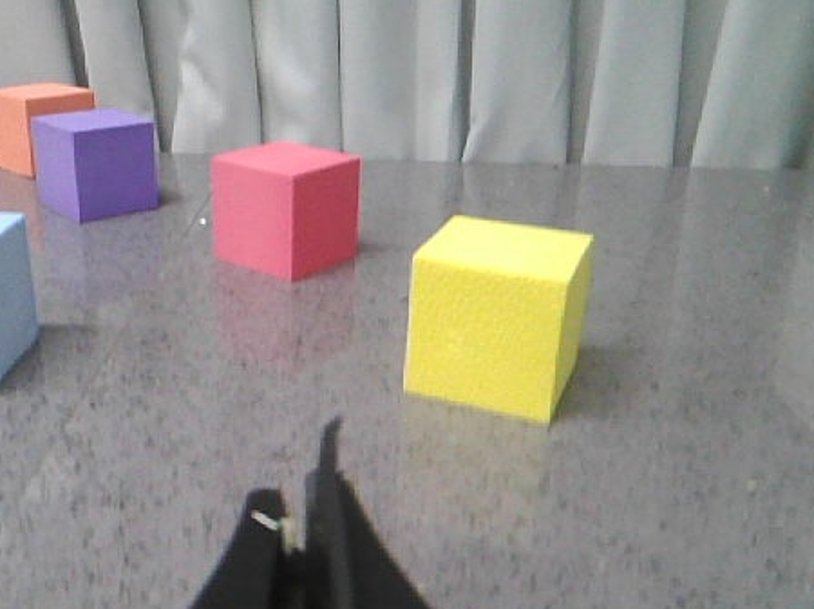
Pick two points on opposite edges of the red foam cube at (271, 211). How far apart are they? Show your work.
Physical span ≈ 8.2 cm
Endpoints: (214, 211), (357, 211)
Apparent span = 357 - 214 = 143 px
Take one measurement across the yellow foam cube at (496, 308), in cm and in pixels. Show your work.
Physical span ≈ 8.2 cm
Endpoints: (483, 407), (508, 222)
Apparent span = √((508 - 483)² + (407 - 222)²) = 187 px
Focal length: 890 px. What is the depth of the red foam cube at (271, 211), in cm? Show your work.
Distance = focal length · physical span / apparent span = 890 · 8.2 / 143 = 51.0 cm
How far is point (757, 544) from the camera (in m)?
0.281
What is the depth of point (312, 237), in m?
0.493
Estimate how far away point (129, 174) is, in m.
0.595
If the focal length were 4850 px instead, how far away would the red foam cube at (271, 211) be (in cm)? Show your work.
Distance = focal length · physical span / apparent span = 4850 · 8.2 / 143 = 278.1 cm
